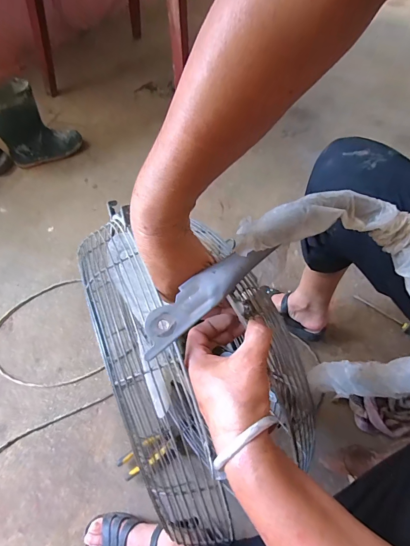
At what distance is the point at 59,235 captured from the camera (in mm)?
978

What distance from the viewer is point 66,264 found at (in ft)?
3.055

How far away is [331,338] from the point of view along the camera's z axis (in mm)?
864

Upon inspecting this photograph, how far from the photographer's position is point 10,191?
3.569ft

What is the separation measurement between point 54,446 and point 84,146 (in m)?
0.991

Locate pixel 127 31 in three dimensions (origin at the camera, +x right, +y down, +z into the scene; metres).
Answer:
(-0.344, -1.070, 1.583)

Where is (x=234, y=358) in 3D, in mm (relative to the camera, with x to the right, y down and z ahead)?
(25, 74, 275)

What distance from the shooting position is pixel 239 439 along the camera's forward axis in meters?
0.230

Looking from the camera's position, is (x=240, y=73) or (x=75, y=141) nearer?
(x=240, y=73)

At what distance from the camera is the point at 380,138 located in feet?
3.966

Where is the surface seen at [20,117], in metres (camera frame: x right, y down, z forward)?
(-0.548, -0.455, 1.028)

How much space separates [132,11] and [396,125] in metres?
1.201

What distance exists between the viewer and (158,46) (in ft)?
5.466

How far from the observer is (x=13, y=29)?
1236mm

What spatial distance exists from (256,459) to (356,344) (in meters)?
0.711

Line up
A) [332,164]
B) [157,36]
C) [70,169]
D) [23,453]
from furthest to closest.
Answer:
1. [157,36]
2. [70,169]
3. [23,453]
4. [332,164]

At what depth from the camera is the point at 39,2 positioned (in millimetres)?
1191

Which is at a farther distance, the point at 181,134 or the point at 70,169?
the point at 70,169

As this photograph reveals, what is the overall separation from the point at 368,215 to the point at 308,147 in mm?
1016

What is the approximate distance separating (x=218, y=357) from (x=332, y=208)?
0.186 metres

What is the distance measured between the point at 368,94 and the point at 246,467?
6.324ft

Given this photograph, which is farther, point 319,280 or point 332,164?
point 319,280

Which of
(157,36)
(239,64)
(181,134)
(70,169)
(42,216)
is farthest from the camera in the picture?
(157,36)
